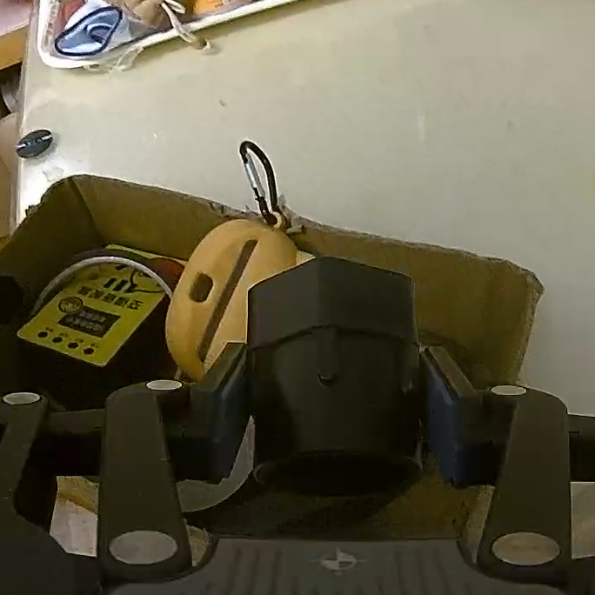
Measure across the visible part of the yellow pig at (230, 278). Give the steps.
Physical size: about 6.8 cm
Endpoints: (170, 356), (272, 225)
Size in the image = sqrt((272 - 170)^2 + (356 - 225)^2) = 166 px
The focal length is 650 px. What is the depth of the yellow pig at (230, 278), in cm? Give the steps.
Depth = focal length * physical size / size in the image = 650 * 6.8 / 166 = 26.6 cm
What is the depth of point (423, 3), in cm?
53.6
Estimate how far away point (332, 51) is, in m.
0.494
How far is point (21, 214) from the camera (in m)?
0.407
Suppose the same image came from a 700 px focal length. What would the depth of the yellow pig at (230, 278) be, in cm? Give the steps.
Depth = focal length * physical size / size in the image = 700 * 6.8 / 166 = 28.7 cm
